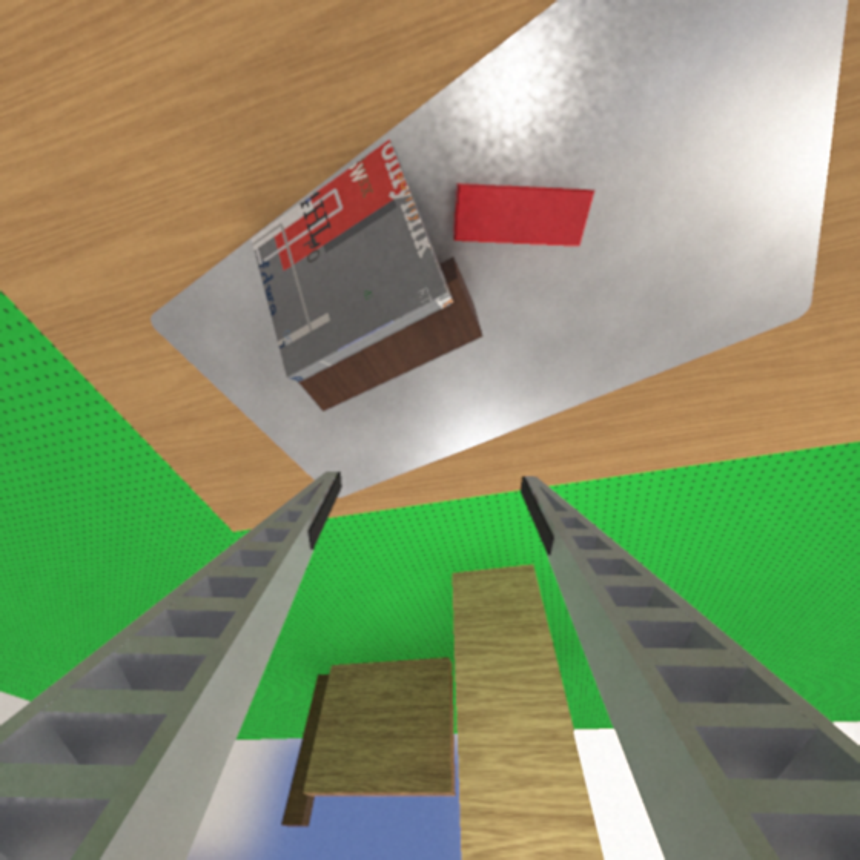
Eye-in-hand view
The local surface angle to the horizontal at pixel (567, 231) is 0 degrees.
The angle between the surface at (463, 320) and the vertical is 90 degrees.
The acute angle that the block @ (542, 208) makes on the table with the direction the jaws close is 1 degree.
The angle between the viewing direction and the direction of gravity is 37 degrees.
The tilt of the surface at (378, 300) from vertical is 45 degrees.
